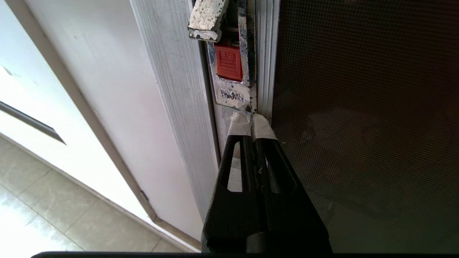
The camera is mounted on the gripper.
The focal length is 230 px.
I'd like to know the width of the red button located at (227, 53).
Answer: 1.1 centimetres
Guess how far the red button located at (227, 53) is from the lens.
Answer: 10.0 centimetres
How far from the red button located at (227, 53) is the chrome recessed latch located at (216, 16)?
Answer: 1.5 centimetres
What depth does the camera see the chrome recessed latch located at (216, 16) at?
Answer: 9.2 centimetres
